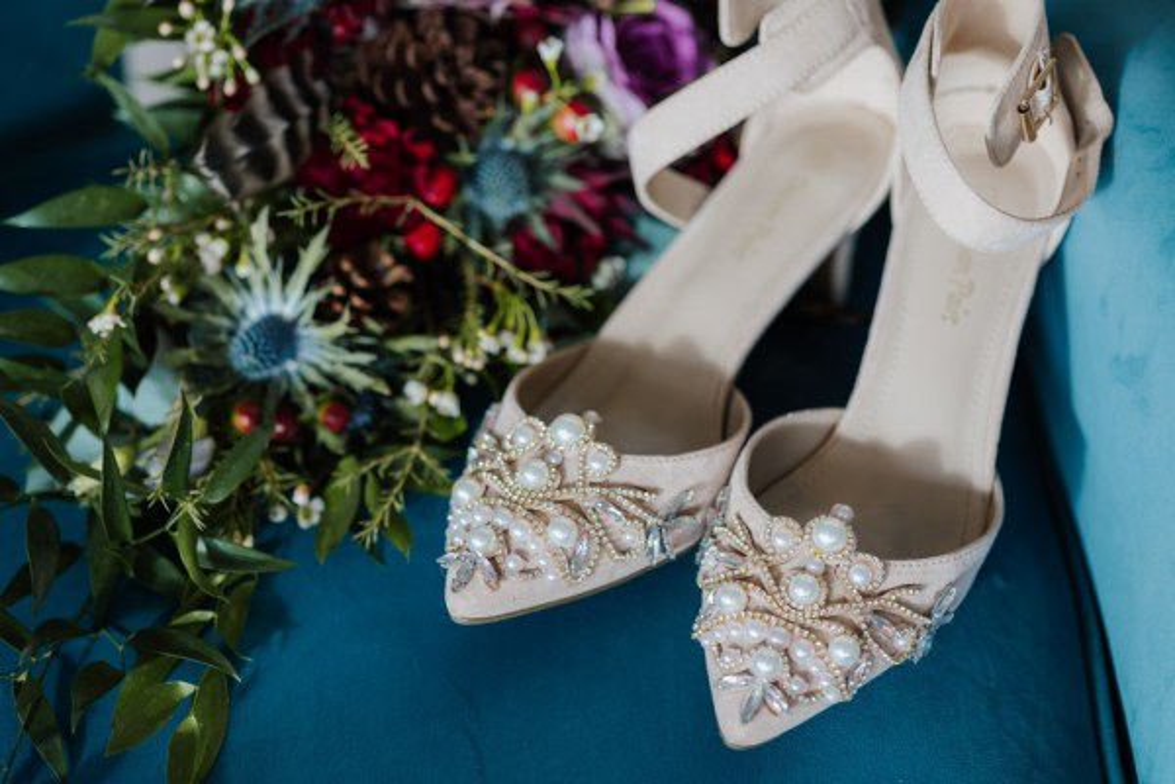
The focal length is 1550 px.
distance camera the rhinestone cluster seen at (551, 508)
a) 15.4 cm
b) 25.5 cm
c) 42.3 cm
c)
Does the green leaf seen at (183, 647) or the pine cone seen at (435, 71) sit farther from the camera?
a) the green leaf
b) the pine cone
b)
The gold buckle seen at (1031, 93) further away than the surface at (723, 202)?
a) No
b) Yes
a)
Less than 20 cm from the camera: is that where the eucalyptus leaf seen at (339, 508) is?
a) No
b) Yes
a)
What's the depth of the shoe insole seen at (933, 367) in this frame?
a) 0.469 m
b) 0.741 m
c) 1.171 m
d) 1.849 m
a)
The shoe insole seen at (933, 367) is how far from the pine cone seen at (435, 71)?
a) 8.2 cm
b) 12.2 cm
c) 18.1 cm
c)
